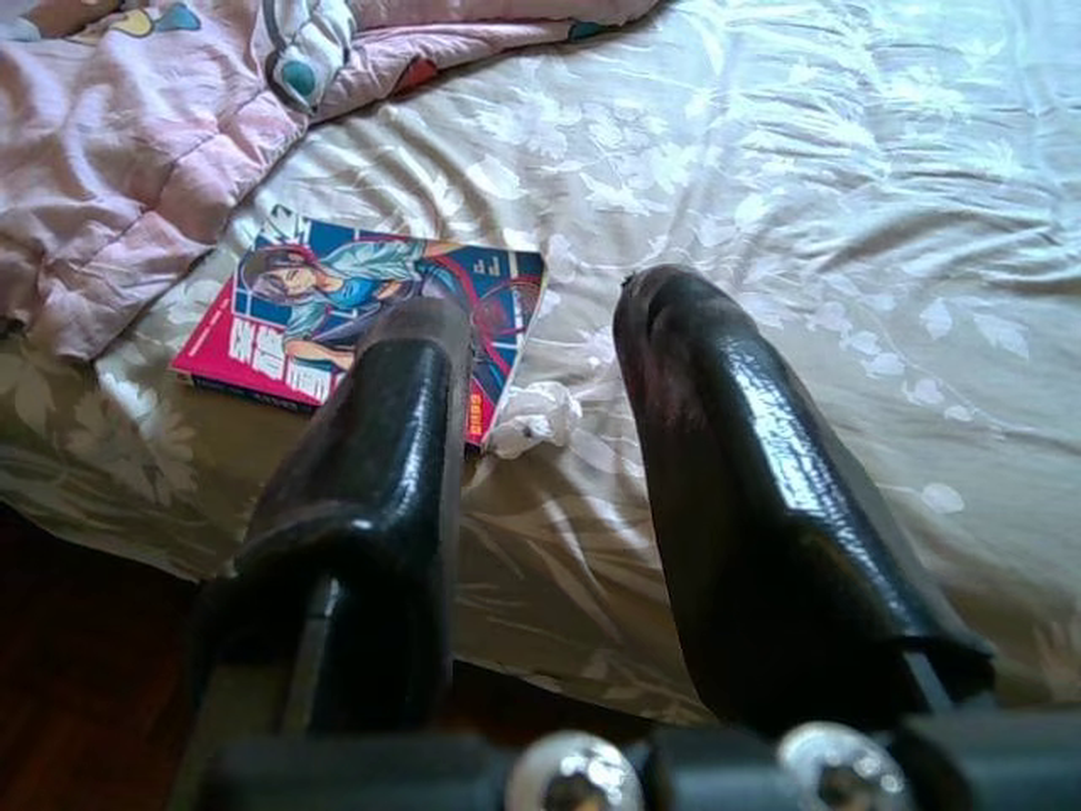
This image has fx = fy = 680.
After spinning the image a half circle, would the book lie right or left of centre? Right
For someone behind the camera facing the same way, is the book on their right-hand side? No
